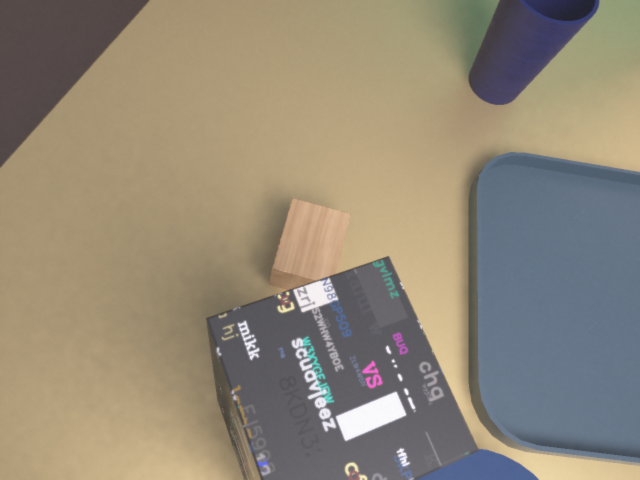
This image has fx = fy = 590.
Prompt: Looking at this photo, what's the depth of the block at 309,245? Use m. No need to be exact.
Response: 0.39

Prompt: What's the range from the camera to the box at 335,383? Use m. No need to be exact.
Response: 0.19

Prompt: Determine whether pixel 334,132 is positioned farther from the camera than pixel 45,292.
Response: Yes.

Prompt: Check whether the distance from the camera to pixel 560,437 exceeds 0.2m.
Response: Yes.

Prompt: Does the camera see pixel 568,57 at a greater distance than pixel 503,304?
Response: Yes.

